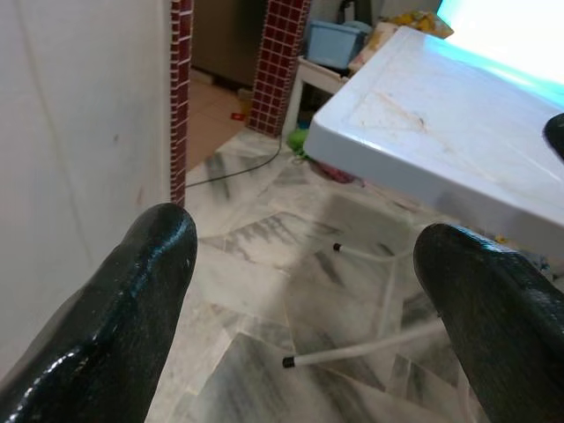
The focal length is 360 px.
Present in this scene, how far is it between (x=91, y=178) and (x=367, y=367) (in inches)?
32.54

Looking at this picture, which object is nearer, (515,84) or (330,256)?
(515,84)

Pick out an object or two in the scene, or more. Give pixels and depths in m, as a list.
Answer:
- thin white table leg (352, 353): 0.895 m
- marble floor (265, 265): 1.165 m

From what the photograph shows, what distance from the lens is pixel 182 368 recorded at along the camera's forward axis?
34.30 inches

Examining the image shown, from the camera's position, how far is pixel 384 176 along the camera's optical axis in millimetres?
385

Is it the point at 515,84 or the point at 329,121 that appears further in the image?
the point at 515,84

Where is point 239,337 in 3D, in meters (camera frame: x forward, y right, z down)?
(0.962, -0.130, 0.339)

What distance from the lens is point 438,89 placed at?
1.921 ft

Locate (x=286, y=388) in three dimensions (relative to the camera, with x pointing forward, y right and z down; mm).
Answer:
(889, -1, 442)

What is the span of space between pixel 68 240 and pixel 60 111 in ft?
0.841

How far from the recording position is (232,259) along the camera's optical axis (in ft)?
3.788

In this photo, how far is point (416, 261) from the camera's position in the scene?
0.105 meters

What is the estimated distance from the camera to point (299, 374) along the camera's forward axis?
0.919 metres

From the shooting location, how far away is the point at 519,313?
2.54 inches

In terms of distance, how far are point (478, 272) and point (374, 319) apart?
43.02 inches

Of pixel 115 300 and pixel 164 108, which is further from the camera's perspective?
pixel 164 108

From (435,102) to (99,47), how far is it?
553mm

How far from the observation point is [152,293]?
71 mm
